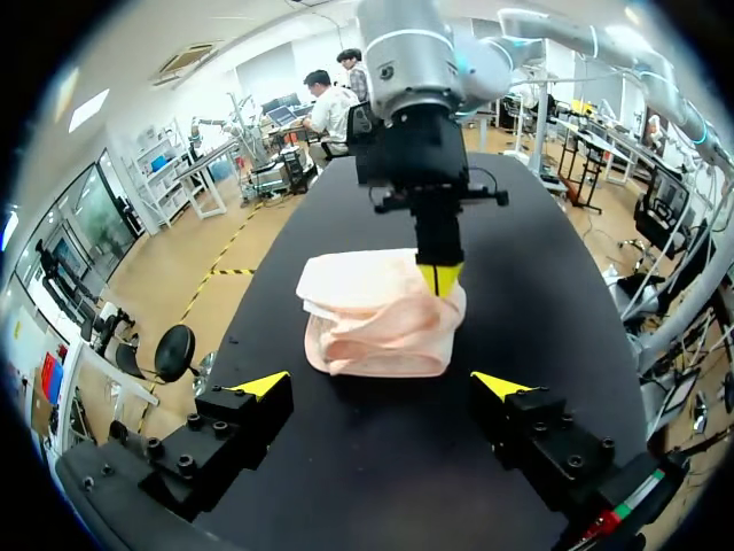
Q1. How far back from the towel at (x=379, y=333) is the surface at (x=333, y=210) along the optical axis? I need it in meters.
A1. Around 0.291m, I think.

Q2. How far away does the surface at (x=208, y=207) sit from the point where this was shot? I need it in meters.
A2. About 2.581m.

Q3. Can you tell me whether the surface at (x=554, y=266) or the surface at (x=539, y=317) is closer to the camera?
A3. Going with the surface at (x=539, y=317).

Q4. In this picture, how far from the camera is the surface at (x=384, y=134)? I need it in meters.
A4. Close to 0.179m.

